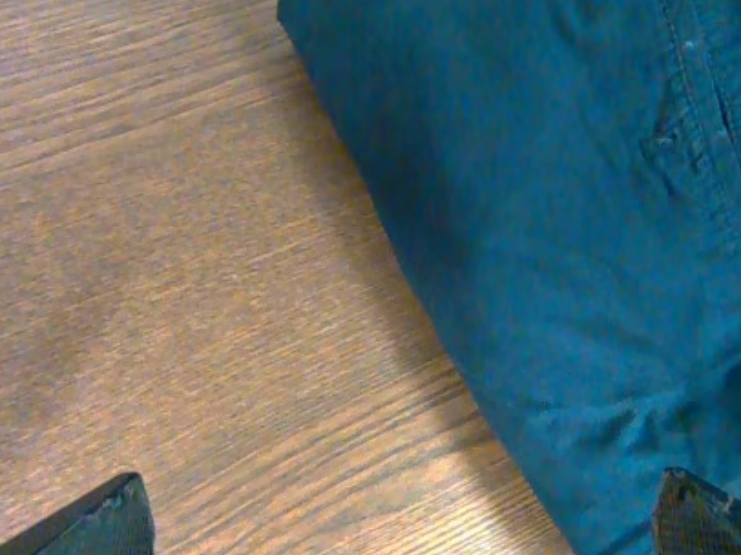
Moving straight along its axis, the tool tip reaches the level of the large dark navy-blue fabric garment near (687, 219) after 15.1 centimeters.
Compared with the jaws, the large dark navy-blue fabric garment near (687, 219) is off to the right.
